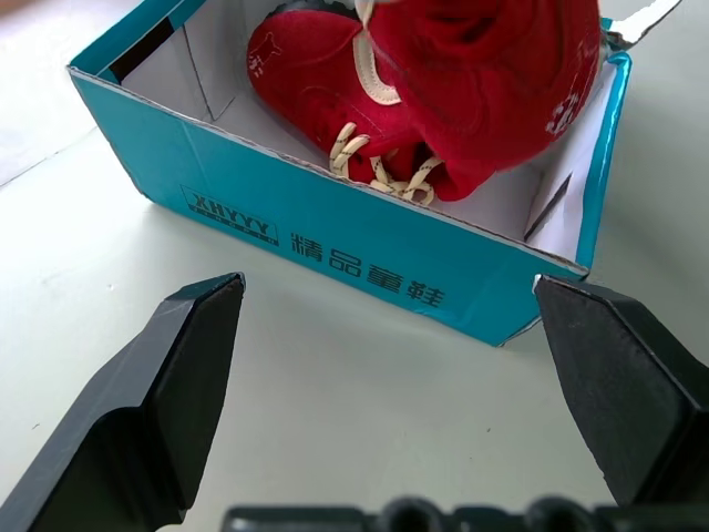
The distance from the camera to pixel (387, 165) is 23.3 centimetres.
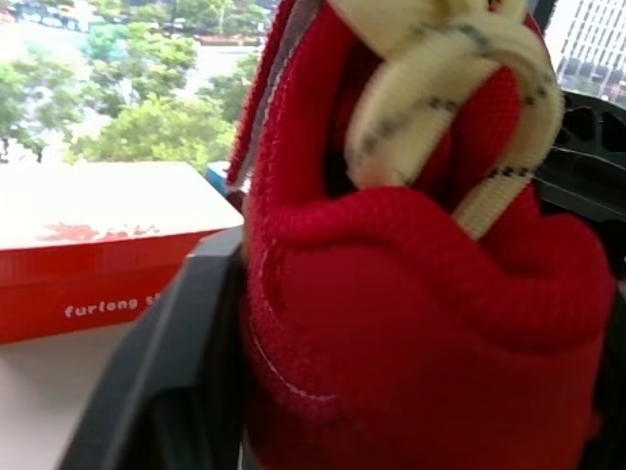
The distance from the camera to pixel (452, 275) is 5.6 centimetres.
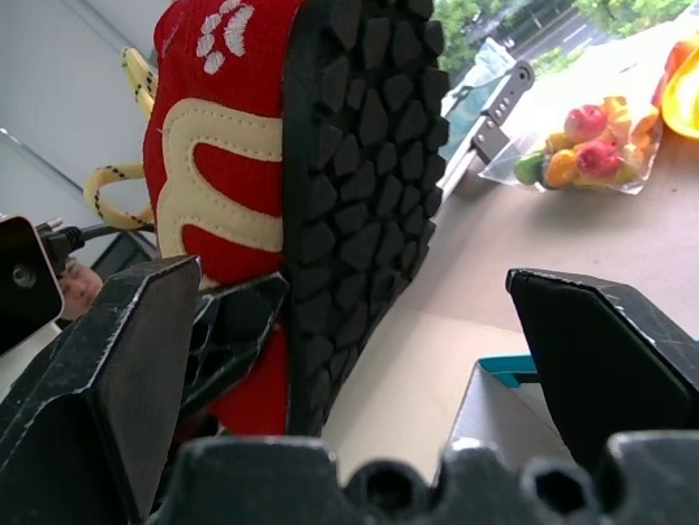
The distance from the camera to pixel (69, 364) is 5.9 centimetres.
